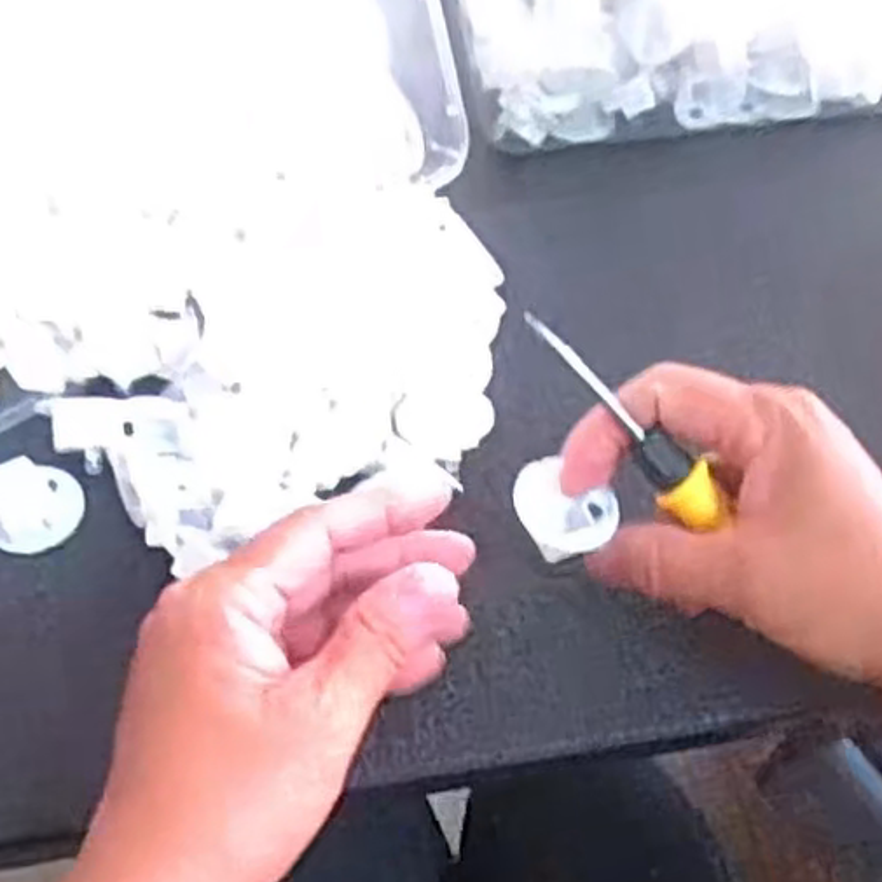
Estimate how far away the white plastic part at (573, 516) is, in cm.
35.7
